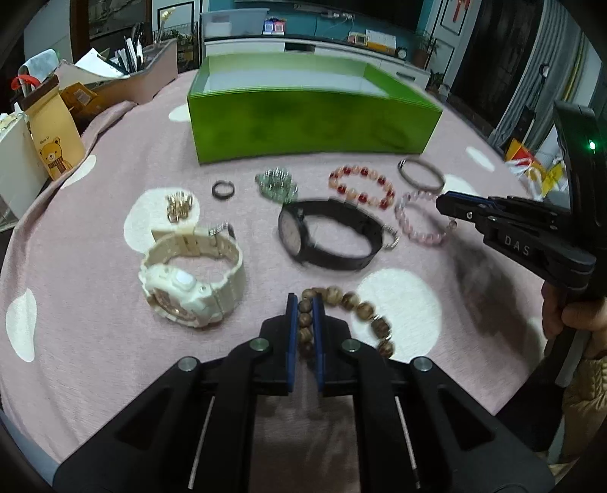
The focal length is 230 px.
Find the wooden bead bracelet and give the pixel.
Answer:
(349, 315)

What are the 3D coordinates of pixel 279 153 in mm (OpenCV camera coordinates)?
(-24, -87, 221)

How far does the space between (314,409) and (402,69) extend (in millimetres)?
2385

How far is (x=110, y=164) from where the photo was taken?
195mm

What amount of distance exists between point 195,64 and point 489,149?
1995 millimetres

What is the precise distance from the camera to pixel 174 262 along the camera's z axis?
144mm

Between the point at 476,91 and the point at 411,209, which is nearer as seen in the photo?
the point at 411,209

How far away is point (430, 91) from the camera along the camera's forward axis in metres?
1.878

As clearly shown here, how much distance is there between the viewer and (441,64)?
1.693 metres

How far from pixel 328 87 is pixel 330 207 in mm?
302

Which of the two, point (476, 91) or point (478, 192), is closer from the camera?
point (478, 192)

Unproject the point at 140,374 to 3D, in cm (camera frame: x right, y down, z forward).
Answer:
(-9.8, 8.1, 9.7)

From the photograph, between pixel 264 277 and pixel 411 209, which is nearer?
pixel 264 277

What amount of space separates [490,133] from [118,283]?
289.8 centimetres

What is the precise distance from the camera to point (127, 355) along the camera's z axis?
0.102 metres

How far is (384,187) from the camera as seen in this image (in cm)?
21.6

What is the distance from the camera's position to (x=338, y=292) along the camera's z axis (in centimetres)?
14.3

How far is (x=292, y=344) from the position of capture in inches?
3.06
